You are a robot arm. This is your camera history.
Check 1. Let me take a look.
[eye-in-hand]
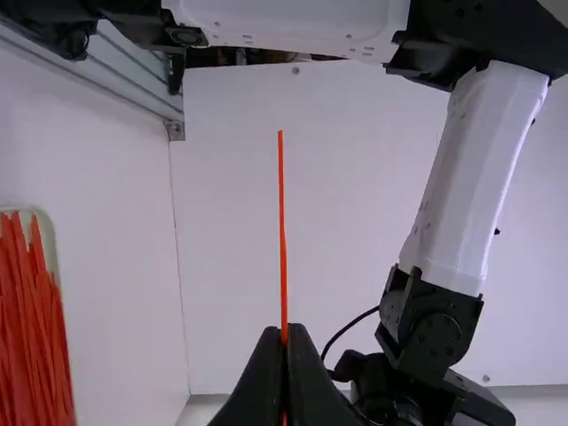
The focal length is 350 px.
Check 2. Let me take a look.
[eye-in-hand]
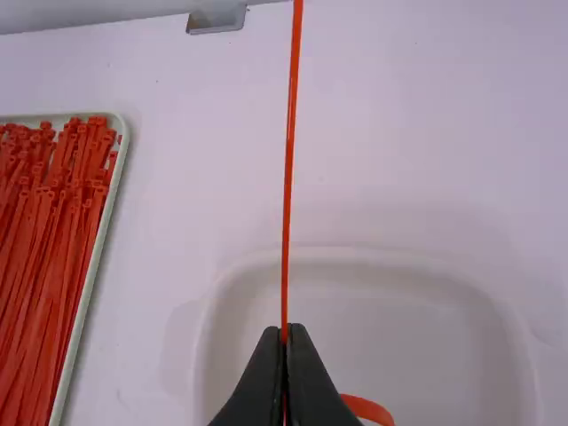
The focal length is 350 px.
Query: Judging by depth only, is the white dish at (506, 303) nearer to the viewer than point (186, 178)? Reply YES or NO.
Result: YES.
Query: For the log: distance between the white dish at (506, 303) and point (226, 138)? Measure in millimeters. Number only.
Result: 245
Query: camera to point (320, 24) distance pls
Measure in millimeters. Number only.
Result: 331
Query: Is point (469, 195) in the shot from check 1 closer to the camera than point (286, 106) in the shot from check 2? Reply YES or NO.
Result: YES.
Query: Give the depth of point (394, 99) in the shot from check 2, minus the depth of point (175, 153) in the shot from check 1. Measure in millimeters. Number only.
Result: -492
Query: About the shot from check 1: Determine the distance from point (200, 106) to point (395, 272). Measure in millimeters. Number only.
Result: 617
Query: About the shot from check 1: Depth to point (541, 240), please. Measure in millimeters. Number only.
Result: 783
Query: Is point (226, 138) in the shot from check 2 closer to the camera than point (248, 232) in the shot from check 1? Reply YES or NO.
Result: YES.
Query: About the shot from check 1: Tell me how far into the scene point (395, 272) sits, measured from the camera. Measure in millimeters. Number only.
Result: 312
